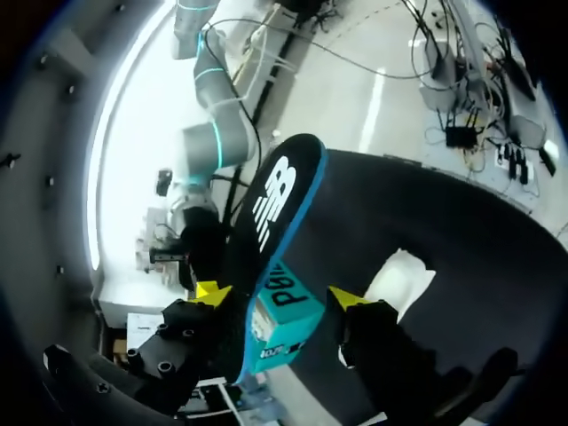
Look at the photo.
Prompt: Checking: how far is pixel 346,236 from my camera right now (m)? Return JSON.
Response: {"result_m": 0.4}

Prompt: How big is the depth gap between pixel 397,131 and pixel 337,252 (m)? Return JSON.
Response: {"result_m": 0.6}

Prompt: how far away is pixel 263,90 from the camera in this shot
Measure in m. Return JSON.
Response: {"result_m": 2.7}

